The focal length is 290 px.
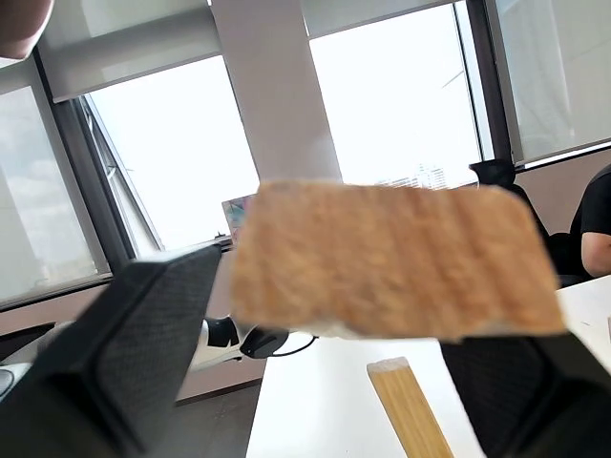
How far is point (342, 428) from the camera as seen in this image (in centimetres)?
48.1

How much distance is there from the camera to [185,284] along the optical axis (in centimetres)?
7.3

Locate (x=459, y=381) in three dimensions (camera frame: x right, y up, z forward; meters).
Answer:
(0.043, -0.039, 0.083)

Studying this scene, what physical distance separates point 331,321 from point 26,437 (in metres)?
0.054

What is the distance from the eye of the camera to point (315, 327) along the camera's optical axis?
6.4cm

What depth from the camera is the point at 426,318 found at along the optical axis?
0.208ft

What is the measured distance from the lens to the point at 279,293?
63 millimetres

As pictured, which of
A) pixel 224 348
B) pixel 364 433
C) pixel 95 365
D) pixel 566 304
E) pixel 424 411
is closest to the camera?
pixel 95 365

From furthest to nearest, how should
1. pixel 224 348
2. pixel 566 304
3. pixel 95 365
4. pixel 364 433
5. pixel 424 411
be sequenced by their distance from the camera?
pixel 566 304, pixel 364 433, pixel 224 348, pixel 424 411, pixel 95 365

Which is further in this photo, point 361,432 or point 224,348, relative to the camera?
point 361,432

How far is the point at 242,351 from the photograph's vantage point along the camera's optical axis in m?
0.367

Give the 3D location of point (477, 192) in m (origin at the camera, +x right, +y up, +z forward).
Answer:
(0.045, 0.013, 0.077)

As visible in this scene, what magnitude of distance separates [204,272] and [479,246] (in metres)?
0.072

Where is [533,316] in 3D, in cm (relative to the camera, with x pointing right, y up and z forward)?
(5.0, -1.6, 6.4)

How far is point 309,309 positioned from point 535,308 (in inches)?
2.00

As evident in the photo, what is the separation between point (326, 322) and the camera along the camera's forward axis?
63mm

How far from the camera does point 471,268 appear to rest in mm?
69

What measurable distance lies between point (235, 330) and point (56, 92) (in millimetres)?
2035

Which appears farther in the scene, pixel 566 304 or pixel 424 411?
pixel 566 304

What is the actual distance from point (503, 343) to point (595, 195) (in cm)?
112.0

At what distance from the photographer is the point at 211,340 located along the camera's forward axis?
0.354 metres

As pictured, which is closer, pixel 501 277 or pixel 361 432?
pixel 501 277

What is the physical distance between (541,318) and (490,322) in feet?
0.036
